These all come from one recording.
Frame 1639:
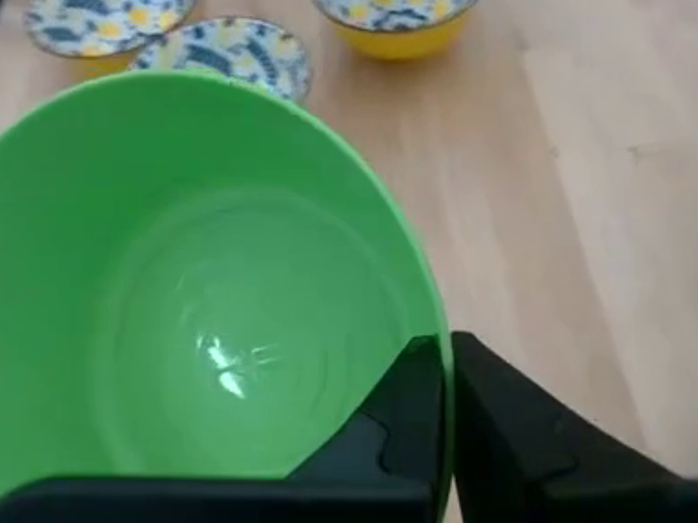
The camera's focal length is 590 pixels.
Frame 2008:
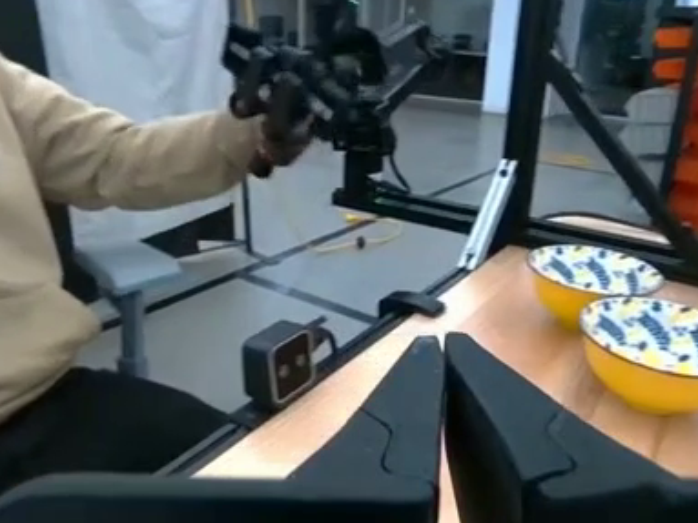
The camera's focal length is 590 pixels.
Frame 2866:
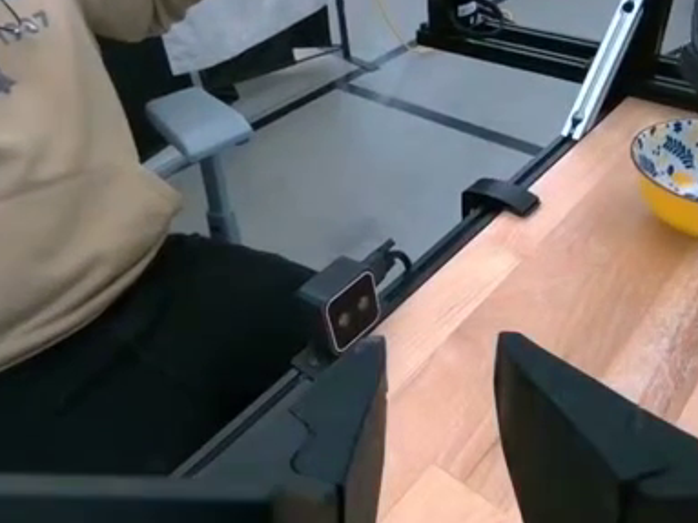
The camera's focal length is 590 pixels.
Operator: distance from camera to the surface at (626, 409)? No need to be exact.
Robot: 74mm
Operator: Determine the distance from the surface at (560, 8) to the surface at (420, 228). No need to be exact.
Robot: 1891mm
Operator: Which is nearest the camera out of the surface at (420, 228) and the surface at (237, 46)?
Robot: The surface at (420, 228)
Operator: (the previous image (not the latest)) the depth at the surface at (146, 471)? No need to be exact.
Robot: 629mm
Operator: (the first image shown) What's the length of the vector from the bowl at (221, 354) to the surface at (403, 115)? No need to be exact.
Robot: 291mm
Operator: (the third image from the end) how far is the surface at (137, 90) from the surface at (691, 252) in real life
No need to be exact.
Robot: 313mm
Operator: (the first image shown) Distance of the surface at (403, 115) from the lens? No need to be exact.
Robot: 410mm
